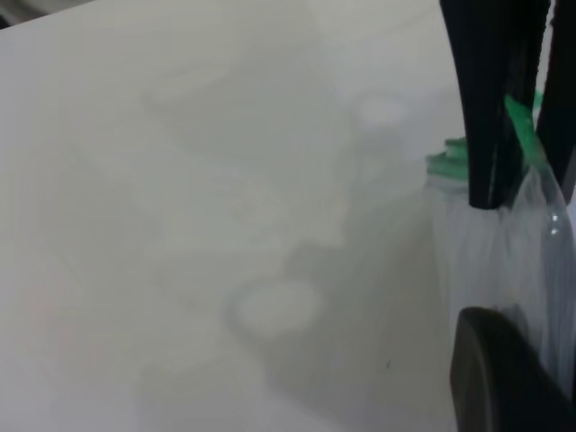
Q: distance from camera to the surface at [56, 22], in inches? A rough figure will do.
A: Around 22 inches.
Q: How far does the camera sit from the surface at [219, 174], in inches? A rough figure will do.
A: Around 16 inches.
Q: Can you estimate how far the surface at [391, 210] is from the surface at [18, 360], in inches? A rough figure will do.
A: Around 10 inches.
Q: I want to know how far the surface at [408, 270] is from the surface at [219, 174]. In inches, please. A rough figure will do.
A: Around 6 inches.
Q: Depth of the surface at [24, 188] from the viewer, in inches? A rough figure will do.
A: Around 16 inches.
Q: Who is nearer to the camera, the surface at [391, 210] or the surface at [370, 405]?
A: The surface at [370, 405].
